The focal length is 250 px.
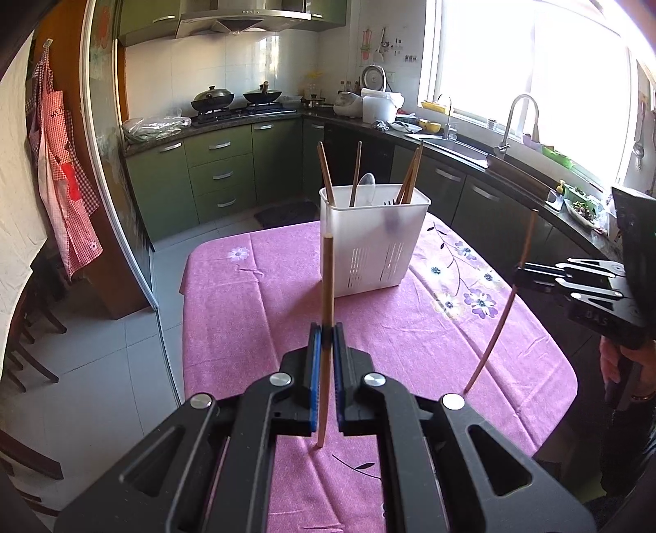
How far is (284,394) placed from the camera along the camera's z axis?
0.247ft

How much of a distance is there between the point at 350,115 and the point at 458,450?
169.4cm

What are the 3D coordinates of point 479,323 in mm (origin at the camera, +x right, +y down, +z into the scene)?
(253, 90, 352)

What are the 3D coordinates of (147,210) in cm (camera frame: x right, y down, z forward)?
(-119.4, -39.1, 136.0)

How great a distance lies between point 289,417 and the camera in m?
0.067

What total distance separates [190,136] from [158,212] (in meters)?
0.564

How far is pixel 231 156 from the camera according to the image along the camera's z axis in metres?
1.504

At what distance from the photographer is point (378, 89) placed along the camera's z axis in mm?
1377

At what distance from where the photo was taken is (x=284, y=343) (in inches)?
12.65

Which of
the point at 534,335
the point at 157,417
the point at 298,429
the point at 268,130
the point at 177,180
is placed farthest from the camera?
the point at 268,130

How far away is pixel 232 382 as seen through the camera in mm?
272

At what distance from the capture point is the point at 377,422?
0.221 feet

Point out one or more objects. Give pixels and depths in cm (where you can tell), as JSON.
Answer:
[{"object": "wooden chopstick", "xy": [328, 279]}, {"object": "white slotted utensil holder", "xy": [373, 242], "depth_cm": 32.5}, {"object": "pink flowered tablecloth", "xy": [263, 295], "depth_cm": 38.3}]

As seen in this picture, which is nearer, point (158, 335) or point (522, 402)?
point (522, 402)

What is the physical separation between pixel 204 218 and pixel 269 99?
102.4 cm

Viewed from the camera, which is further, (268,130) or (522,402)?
(268,130)

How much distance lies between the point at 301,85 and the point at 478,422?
2.561 m

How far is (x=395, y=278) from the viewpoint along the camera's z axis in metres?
0.394
